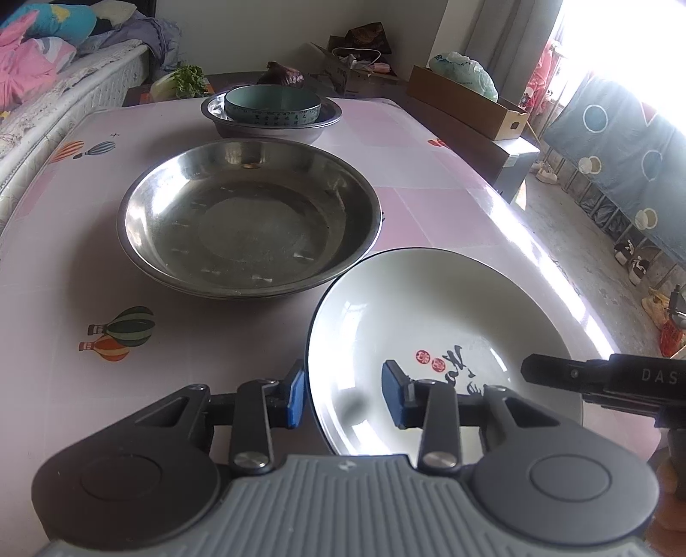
Work out how far the spot at <568, 167> is from the spot at <434, 320>. Report lengths in inches. No need to be exact. Spell it out.
ninety-five inches
Work out how far the spot at <346, 544> is from the spot at <164, 265>. Report lengths in inches. No need to be exact. Spell it out.
eight inches
Work out how far the spot at <410, 124> is from the spot at <121, 268>. Report lengths in inches. No need to be exact. Spell it out.
nineteen inches
Verify: the spot at <346, 544> has smaller depth from the camera than the spot at <121, 268>. Write 1 for yes and 0 for no.
1
Is the spot at <410, 124> in excess of 10 inches from the lens? Write 1 for yes and 0 for no.
1
The spot at <568, 167> and the spot at <383, 270>: which one is nearer to the camera?
the spot at <383, 270>
